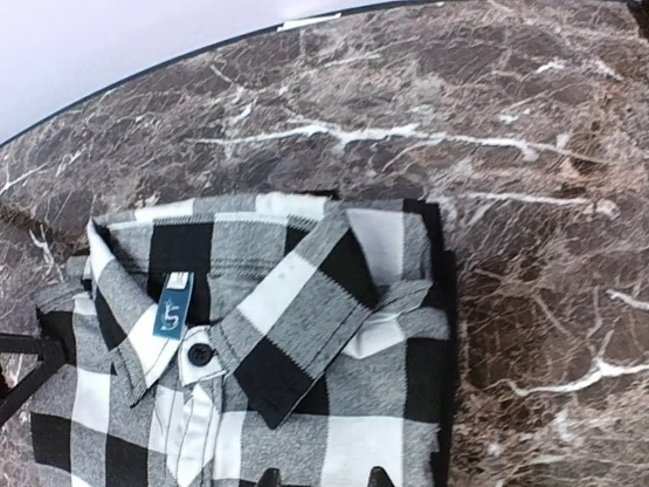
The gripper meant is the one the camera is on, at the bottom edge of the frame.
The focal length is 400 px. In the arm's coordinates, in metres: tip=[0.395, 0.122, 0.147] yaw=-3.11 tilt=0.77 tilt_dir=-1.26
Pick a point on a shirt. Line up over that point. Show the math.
Shirt: at (303, 364)
Where the gripper would land: (371, 446)
Error right in the picture ≈ -0.028 m
Error up in the picture ≈ 0.037 m
Picture right, in the arm's axes = (cos(yaw), sin(yaw)) = (cos(-3.11), sin(-3.11)) = (-1.000, -0.032)
Picture up, in the arm's axes = (-sin(yaw), cos(yaw)) = (0.032, -1.000)
Move = error right * picture right + error up * picture up = -0.028 * (-1.000, -0.032) + 0.037 * (0.032, -1.000) = (0.029, -0.036) m
Target = tip + move = (0.395, 0.122) + (0.029, -0.036) = (0.424, 0.086) m
Distance to move = sqrt(0.029^2 + (-0.036)^2) = 0.046 m
Lined up to begin with (within 0.02 m)? 0.046 >= 0.02, so no
